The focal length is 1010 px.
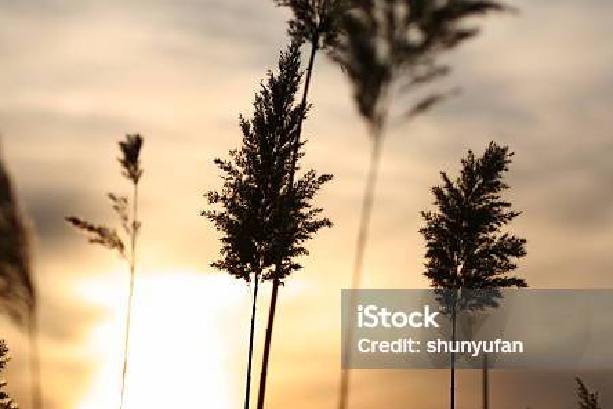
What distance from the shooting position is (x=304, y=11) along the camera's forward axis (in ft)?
33.9

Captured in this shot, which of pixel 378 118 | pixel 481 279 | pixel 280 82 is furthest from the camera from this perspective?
pixel 481 279

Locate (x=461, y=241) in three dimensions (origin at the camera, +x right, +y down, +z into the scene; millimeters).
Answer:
(2098, 496, 13799)

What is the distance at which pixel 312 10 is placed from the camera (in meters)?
10.3

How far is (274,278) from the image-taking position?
36.3ft

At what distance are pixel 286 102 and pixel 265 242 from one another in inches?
60.2

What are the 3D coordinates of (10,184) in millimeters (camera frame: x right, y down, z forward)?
(-3098, -211, 10511)

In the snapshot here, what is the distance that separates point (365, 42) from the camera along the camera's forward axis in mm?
9281

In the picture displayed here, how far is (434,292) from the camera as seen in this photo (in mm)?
13975

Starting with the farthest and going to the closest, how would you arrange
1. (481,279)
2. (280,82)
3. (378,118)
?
1. (481,279)
2. (280,82)
3. (378,118)

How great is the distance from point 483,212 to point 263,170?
4.27 m

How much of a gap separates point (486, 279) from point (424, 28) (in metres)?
5.44

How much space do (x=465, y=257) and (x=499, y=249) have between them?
0.50 metres

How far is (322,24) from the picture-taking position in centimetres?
1034

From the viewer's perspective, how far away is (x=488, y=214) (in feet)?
46.1

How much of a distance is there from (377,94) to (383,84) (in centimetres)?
10

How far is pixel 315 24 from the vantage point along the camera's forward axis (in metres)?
10.4

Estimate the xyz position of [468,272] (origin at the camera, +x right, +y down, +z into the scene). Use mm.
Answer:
(2181, 921, 13727)

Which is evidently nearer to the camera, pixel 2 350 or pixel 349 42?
pixel 349 42

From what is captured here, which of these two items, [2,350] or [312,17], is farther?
[2,350]

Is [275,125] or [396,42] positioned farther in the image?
[275,125]

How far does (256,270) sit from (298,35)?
2601 millimetres

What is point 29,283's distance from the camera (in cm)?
1039
